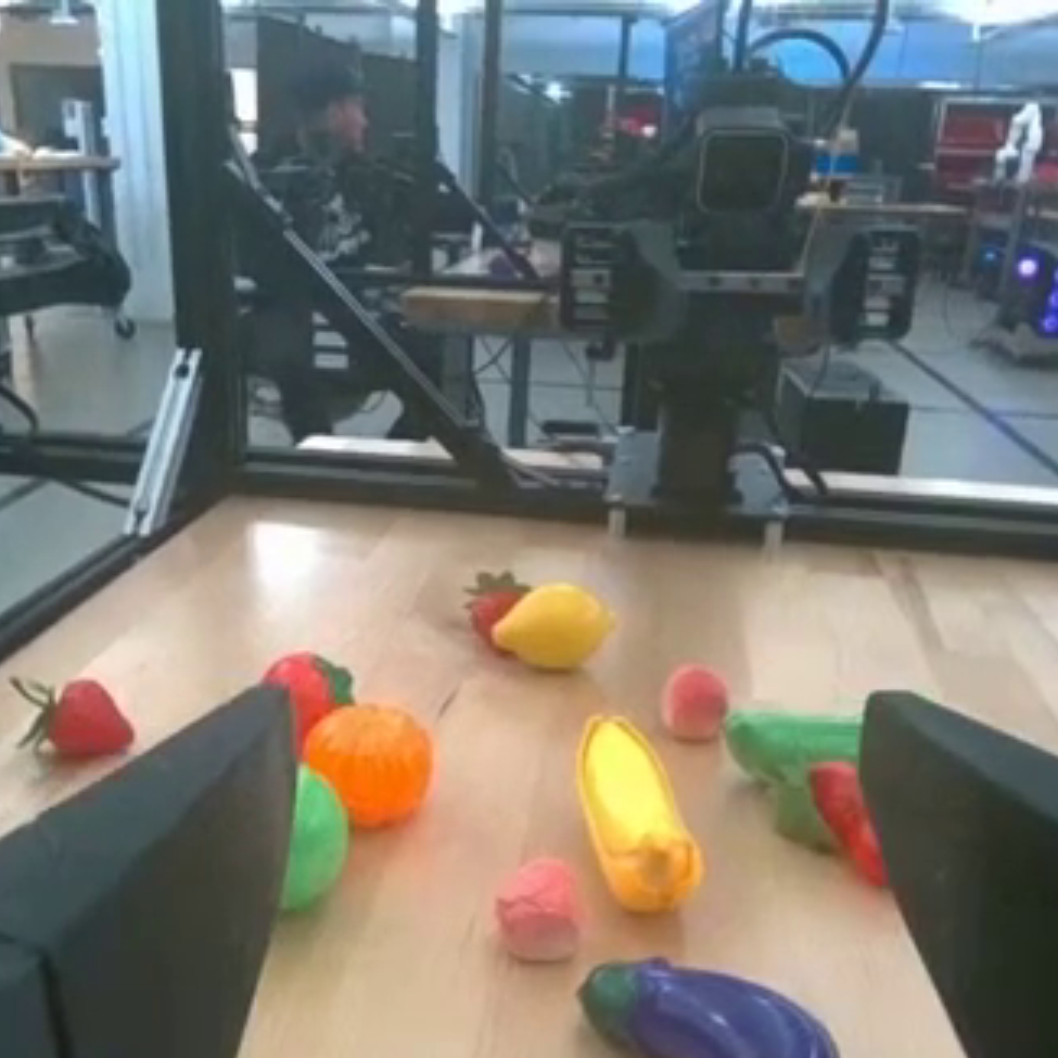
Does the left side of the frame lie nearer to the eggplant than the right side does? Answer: no
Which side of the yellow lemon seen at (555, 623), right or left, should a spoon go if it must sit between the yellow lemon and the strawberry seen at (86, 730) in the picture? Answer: left
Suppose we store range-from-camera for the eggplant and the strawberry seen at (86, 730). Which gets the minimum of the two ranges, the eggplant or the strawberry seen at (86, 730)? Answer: the eggplant
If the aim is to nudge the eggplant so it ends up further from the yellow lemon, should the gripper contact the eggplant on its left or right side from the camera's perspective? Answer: left
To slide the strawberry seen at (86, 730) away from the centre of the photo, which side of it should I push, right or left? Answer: right
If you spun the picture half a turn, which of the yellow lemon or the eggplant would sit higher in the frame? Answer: the eggplant
